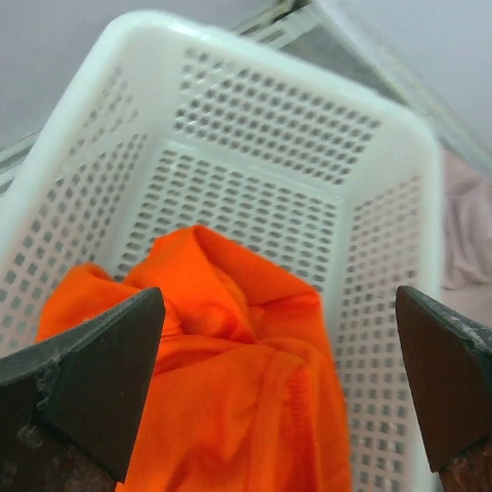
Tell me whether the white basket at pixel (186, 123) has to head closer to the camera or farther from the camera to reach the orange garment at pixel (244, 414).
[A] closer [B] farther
[A]
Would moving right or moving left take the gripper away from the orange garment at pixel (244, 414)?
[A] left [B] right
[B]
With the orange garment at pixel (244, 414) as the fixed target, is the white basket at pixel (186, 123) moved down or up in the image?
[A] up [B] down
[B]
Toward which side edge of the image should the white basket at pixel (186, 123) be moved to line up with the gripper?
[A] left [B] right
[B]
